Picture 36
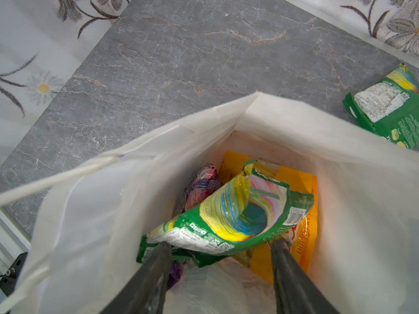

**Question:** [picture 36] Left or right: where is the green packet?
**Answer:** Right.

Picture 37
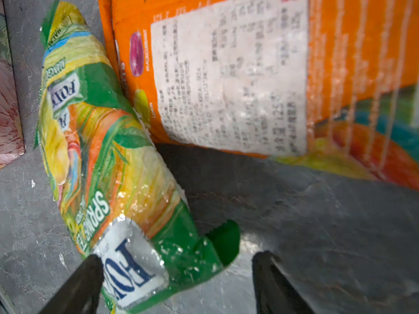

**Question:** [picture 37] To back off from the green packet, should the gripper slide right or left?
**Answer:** Right.

